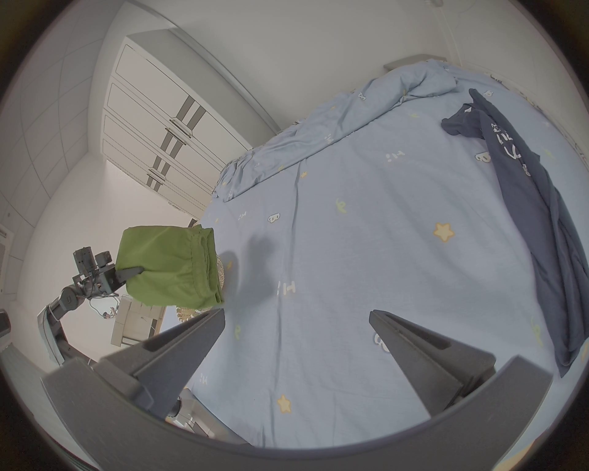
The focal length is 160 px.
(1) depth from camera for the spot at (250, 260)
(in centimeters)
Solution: roughly 48.5 cm
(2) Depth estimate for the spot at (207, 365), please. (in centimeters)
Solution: roughly 36.2 cm
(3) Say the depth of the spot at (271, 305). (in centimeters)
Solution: roughly 35.1 cm
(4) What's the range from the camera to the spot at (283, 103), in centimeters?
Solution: roughly 124.4 cm
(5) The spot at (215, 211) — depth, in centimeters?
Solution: roughly 100.6 cm
